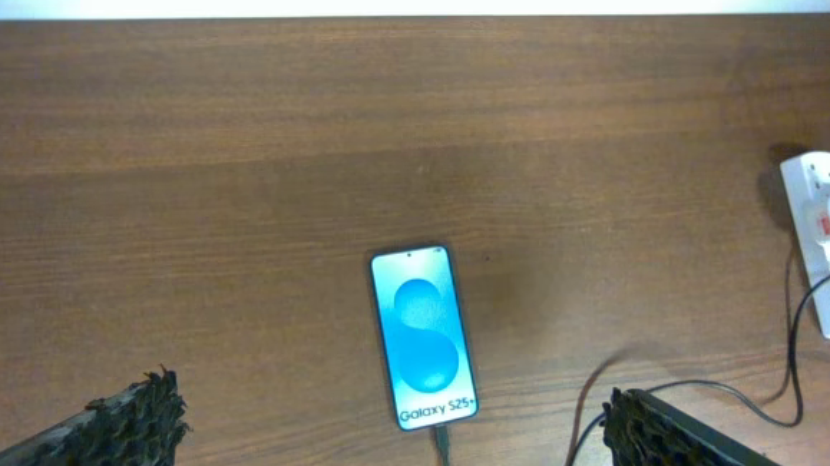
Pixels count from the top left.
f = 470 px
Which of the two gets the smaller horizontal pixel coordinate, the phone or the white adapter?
the phone
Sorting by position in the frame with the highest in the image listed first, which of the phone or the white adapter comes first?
the white adapter
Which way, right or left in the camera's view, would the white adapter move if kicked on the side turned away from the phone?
left
